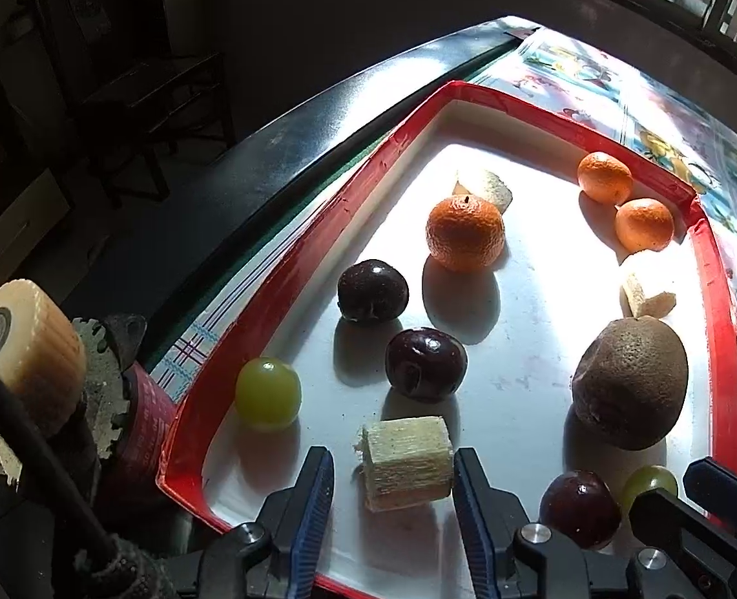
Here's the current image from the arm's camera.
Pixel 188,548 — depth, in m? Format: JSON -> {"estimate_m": 0.109}
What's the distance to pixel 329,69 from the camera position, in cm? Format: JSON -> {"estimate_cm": 143.8}
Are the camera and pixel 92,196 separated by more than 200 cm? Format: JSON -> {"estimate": false}
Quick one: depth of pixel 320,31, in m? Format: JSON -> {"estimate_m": 1.310}
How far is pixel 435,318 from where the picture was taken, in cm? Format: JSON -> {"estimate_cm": 16.4}
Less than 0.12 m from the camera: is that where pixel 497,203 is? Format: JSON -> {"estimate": false}
